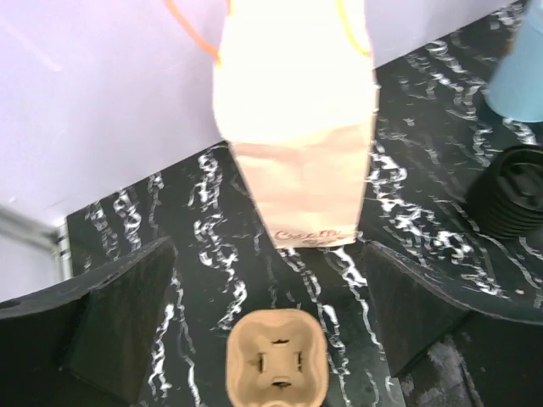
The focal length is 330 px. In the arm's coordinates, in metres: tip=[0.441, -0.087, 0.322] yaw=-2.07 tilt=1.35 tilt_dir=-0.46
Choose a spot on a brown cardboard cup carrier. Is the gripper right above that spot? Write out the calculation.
Brown cardboard cup carrier: at (276, 358)
Going straight down, the gripper lands at: (313, 324)
Error right in the picture ≈ -0.049 m
Error up in the picture ≈ -0.030 m
Picture right, in the arm's axes = (cos(yaw), sin(yaw)) = (cos(-2.07), sin(-2.07)) = (-0.479, -0.878)
Picture up, in the arm's axes = (-sin(yaw), cos(yaw)) = (0.878, -0.479)
Move = error right · picture right + error up · picture up = -0.049 · (-0.479, -0.878) + (-0.030) · (0.878, -0.479) = (-0.003, 0.057) m
Target = tip + move = (0.441, -0.087) + (-0.003, 0.057) = (0.438, -0.030) m
Length of the move = √((-0.003)² + 0.057²) = 0.057 m
Lined up (within 0.02 m)? 0.057 ≥ 0.02, so no
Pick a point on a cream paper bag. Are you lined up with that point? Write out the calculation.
Cream paper bag: at (297, 91)
Going straight down, the gripper lands at: (313, 324)
Error right in the picture ≈ 0.012 m (measured parallel to the ground, though from here the point appears left of the landing spot)
Error up in the picture ≈ 0.134 m
Picture right, in the arm's axes = (cos(yaw), sin(yaw)) = (cos(-2.07), sin(-2.07)) = (-0.479, -0.878)
Picture up, in the arm's axes = (-sin(yaw), cos(yaw)) = (0.878, -0.479)
Move = error right · picture right + error up · picture up = 0.012 · (-0.479, -0.878) + 0.134 · (0.878, -0.479) = (0.112, -0.075) m
Target = tip + move = (0.441, -0.087) + (0.112, -0.075) = (0.553, -0.162) m
Length of the move = √(0.112² + (-0.075)²) = 0.135 m
Lined up (within 0.02 m)? 0.135 ≥ 0.02, so no
